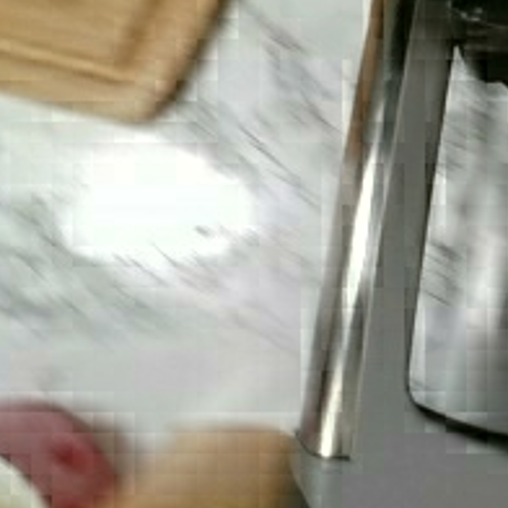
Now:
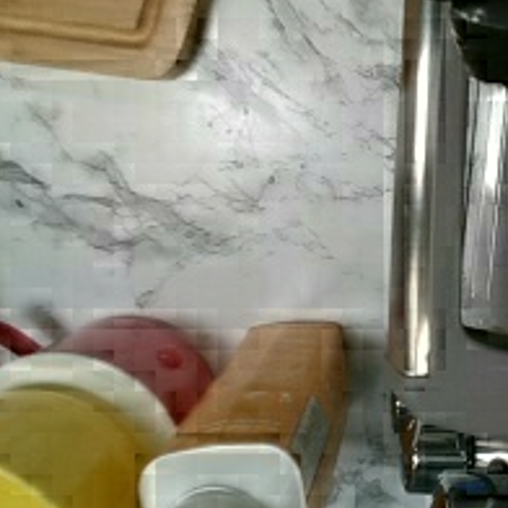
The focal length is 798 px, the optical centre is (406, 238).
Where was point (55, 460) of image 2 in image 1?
out of view
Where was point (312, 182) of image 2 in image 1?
[288, 262]
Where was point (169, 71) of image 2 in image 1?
[143, 113]
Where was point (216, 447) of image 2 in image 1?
out of view
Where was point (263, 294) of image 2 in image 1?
[206, 392]
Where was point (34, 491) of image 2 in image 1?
out of view
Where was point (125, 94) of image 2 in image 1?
[81, 136]
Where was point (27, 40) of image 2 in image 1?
out of view
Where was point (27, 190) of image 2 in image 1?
out of view
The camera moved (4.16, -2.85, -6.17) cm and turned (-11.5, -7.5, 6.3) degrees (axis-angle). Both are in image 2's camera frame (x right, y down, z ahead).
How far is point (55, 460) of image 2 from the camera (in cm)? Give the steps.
In image 1: out of view, so can't triangulate
Depth ≈ 30.9 cm
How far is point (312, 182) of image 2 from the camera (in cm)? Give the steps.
In image 1: (288, 262)
Lens distortion: small
With the camera's turn undone = (288, 262) rotated by (11.5, 7.5, -6.3) degrees = (387, 108)
Disparity in x = 387 − 312 = 75 px
Pixels from centre = 387 − 406 = -19 px
Depth = (focal length × move right − pixels from centre × move ahead) / disparity = (798 × 4.16 − (-19) × (-6.17)) / 75 = (3319.68 − 117.23) / 75 = 3202.45 / 75 = 42.7 cm
